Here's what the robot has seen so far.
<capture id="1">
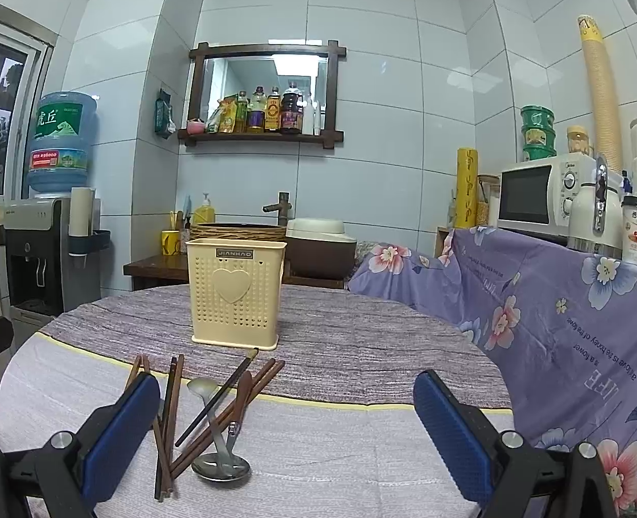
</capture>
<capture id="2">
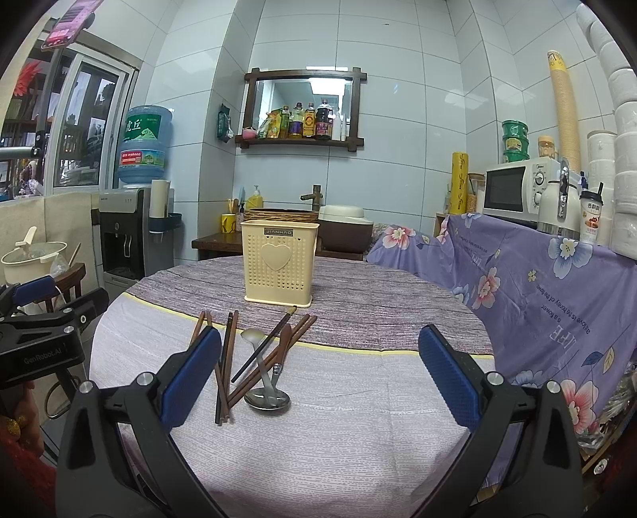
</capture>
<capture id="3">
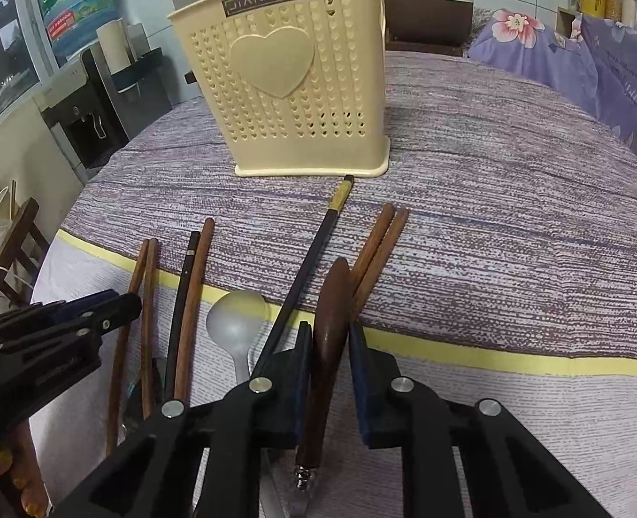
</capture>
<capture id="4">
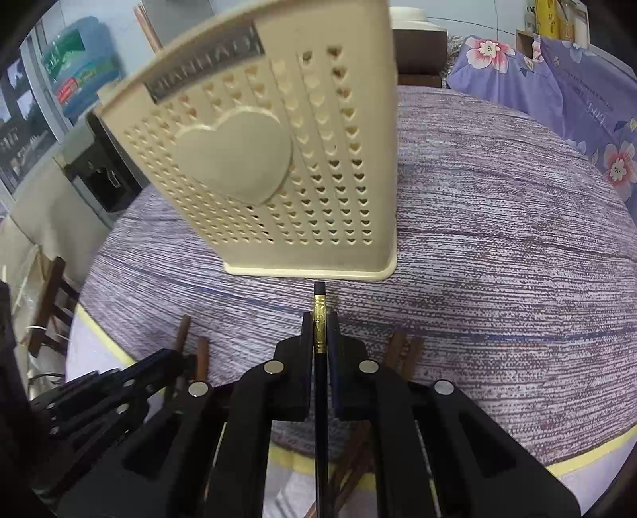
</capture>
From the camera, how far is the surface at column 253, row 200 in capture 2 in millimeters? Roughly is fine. 1373 millimetres.
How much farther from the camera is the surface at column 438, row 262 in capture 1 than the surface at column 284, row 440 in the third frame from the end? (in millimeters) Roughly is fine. 882 millimetres.
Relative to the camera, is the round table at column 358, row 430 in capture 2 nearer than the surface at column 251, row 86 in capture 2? Yep.
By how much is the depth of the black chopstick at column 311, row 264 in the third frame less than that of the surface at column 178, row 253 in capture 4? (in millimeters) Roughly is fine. 47 millimetres.
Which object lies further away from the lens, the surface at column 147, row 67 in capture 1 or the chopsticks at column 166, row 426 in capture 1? The surface at column 147, row 67 in capture 1.
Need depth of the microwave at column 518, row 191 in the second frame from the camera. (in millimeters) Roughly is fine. 707 millimetres.
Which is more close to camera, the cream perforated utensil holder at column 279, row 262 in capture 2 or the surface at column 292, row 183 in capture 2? The cream perforated utensil holder at column 279, row 262 in capture 2.
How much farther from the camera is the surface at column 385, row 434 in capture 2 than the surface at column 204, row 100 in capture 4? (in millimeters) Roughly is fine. 114 millimetres.
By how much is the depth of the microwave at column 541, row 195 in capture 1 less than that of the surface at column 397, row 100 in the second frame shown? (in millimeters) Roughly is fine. 434 millimetres.
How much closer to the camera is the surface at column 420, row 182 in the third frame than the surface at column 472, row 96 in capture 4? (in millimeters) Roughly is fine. 96 millimetres.
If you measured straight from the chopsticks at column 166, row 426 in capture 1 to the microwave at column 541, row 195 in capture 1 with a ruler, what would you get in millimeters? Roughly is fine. 1084 millimetres.
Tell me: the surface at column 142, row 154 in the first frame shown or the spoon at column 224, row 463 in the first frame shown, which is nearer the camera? The spoon at column 224, row 463 in the first frame shown.
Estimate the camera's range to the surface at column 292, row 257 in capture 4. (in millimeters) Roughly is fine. 154 millimetres.
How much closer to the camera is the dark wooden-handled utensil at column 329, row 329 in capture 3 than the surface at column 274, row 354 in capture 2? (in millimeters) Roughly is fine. 191 millimetres.
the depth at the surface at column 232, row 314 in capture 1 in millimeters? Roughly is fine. 439 millimetres.
